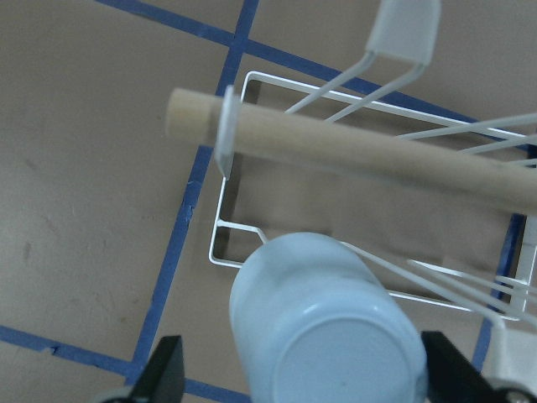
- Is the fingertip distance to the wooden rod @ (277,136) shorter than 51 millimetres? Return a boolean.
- false
